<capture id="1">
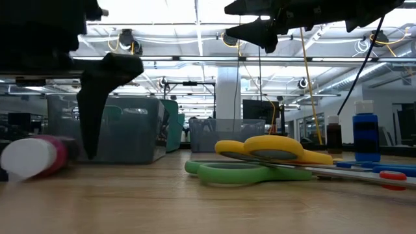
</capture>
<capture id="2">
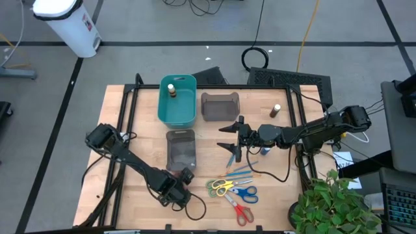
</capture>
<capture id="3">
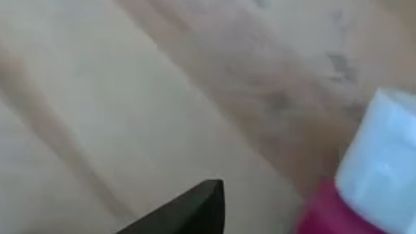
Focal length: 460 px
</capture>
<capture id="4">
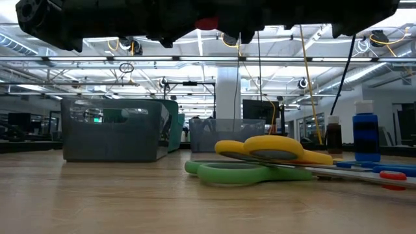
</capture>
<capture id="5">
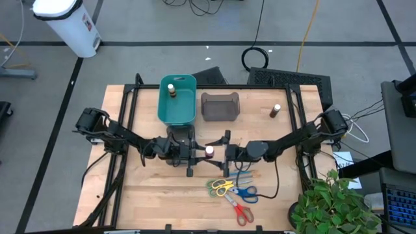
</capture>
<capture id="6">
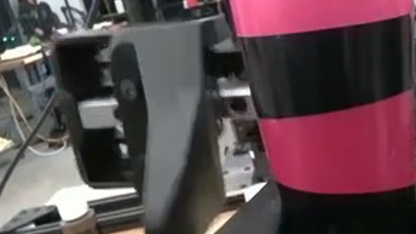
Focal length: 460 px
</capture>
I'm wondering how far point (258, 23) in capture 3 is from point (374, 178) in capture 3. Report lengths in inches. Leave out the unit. 2.0
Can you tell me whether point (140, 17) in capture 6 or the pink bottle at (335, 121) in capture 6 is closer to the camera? pink bottle at (335, 121) in capture 6
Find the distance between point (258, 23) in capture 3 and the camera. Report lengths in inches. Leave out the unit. 4.6
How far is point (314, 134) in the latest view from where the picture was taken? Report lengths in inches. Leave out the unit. 3.0
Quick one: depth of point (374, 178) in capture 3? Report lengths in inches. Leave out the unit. 3.4
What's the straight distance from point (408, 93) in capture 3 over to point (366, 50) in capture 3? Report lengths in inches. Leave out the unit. 0.6
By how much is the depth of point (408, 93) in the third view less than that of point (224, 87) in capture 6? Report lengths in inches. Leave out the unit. 2.2
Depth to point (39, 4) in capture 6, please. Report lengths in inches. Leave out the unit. 212.4
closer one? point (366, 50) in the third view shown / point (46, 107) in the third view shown point (366, 50) in the third view shown
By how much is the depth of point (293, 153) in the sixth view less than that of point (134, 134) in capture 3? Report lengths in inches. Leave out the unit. 2.2
